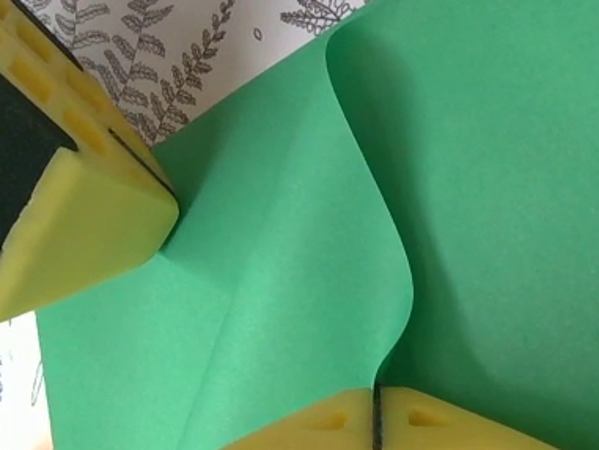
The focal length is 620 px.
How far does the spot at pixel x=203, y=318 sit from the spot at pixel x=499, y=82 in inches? 2.9 inches
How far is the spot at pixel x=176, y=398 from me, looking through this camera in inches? 5.0 inches
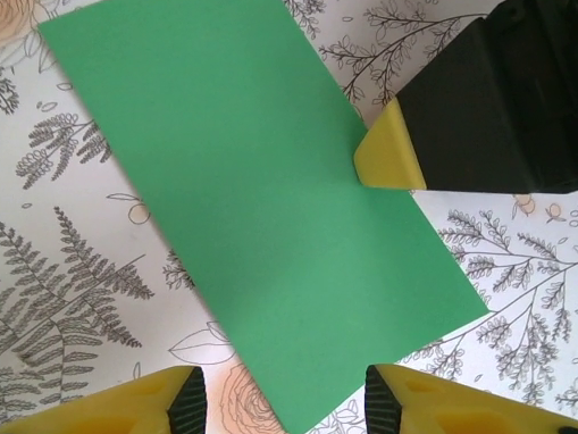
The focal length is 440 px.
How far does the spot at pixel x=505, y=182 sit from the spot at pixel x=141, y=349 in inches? 5.6 inches
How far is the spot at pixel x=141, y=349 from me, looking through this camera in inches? 6.6 inches
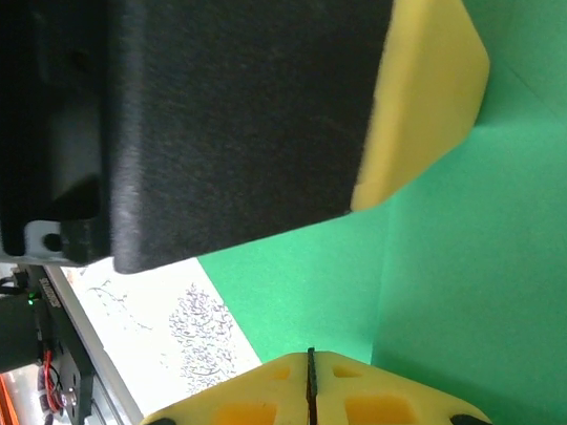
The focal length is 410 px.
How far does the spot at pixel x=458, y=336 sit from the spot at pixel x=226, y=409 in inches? 2.0 inches
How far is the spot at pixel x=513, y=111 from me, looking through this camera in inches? 3.0 inches
